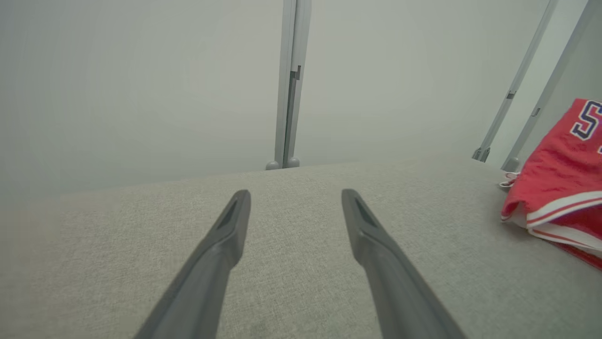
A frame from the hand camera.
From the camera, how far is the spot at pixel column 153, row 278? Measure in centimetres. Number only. 17.7
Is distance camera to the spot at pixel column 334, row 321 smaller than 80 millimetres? no
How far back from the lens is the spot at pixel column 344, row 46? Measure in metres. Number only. 0.615
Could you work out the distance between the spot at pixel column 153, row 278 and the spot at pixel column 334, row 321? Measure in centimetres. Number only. 14.2
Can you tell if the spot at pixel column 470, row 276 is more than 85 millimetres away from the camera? yes
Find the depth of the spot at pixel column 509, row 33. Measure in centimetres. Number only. 81.0
